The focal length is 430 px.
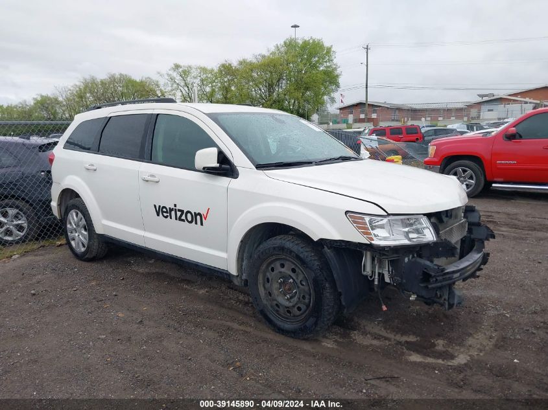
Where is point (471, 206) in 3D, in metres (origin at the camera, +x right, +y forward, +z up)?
(1.74, 3.83, -0.02)

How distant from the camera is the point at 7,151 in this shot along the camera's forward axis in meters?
6.28

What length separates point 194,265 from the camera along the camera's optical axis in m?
4.04

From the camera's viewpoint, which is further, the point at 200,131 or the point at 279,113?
the point at 279,113

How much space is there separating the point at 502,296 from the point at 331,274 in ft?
6.91

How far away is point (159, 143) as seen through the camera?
4332 millimetres

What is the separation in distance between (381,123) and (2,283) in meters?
63.3

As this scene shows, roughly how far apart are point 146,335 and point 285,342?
1.17 metres

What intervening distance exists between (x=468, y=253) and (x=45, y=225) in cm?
589

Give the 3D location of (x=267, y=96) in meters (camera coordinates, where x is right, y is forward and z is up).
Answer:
(-0.75, 50.53, 12.66)

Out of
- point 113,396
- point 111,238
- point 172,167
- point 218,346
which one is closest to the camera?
point 113,396

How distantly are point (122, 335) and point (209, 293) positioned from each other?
1038mm

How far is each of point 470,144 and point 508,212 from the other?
5.97 feet

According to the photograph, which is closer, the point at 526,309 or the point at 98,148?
the point at 526,309

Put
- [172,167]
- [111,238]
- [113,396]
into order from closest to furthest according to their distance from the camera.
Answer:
1. [113,396]
2. [172,167]
3. [111,238]

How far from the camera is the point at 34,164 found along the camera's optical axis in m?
6.44

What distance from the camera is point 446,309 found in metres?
3.14

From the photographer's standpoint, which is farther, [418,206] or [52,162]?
[52,162]

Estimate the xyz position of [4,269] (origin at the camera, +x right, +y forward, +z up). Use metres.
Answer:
(-3.38, 5.46, -0.81)

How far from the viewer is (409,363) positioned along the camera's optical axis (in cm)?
313

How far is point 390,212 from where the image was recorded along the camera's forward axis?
292 centimetres

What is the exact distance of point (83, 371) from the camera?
3125mm

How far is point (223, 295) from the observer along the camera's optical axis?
4395mm
